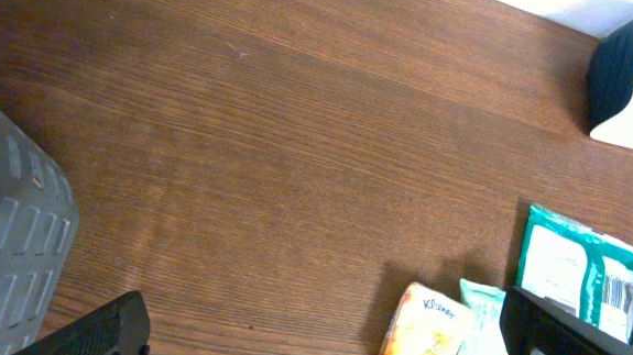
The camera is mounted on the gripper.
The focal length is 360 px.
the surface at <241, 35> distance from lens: 33.4cm
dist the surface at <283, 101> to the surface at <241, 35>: 7.4cm
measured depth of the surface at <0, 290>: 18.1cm
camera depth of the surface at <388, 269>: 30.8cm
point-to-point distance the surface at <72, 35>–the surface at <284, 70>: 17.8cm
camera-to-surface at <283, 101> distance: 32.7cm
